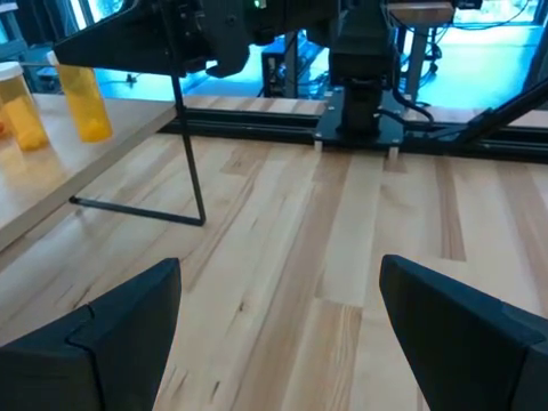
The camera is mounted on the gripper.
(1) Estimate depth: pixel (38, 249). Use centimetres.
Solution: 40.5
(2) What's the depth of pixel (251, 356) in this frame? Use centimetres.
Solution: 29.0
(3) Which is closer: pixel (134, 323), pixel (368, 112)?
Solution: pixel (134, 323)
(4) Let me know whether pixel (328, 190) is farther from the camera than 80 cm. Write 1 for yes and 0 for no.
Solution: 0
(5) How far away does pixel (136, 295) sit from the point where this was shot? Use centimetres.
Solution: 7.7
